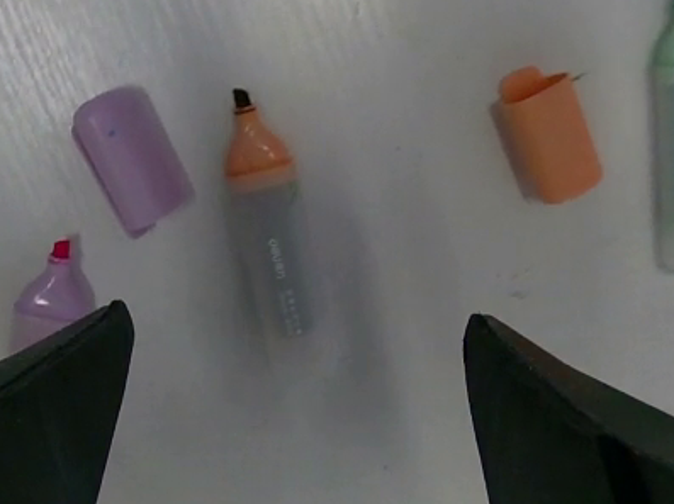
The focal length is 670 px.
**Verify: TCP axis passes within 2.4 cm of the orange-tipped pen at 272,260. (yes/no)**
no

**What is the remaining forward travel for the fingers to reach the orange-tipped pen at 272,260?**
57 mm

